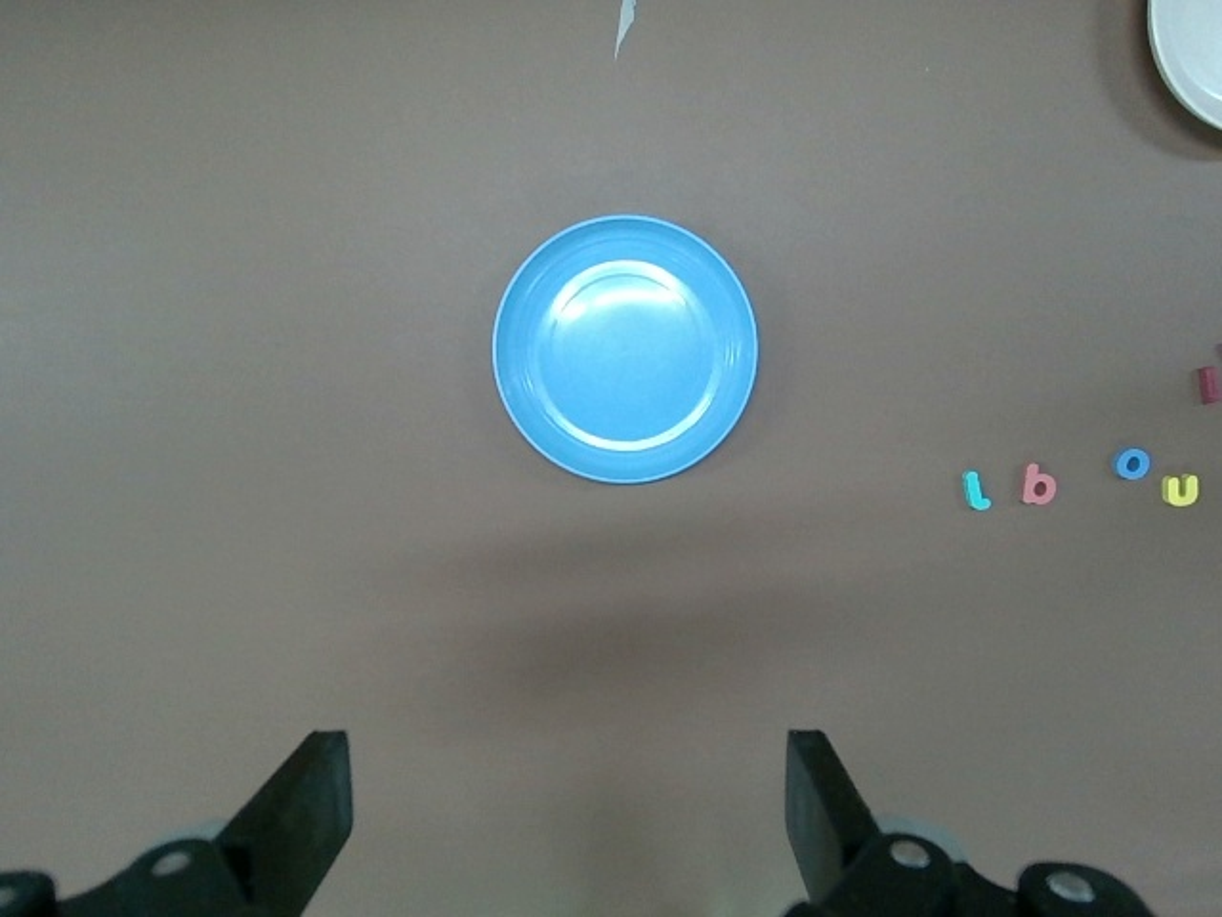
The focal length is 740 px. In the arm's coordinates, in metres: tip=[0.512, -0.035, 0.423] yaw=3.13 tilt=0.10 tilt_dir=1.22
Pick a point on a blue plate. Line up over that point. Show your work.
Blue plate: pixel (625, 344)
Spot straight below the gripper: (620, 450)
Error right in the image: about 0.005 m
Error up in the image: about 0.081 m
Image right, in the arm's axes = (cos(yaw), sin(yaw)) = (cos(3.13), sin(3.13)) = (-1.000, 0.012)
Image up, in the arm's axes = (-sin(yaw), cos(yaw)) = (-0.012, -1.000)
Move = error right * image right + error up * image up = 0.005 * (-1.000, 0.012) + 0.081 * (-0.012, -1.000) = (-0.006, -0.081) m
Target = tip + move = (0.512, -0.035) + (-0.006, -0.081) = (0.506, -0.116) m
Length of the move = sqrt((-0.006)^2 + (-0.081)^2) = 0.081 m
Lined up before moving (within 0.02 m)? 0.081 >= 0.02, so no
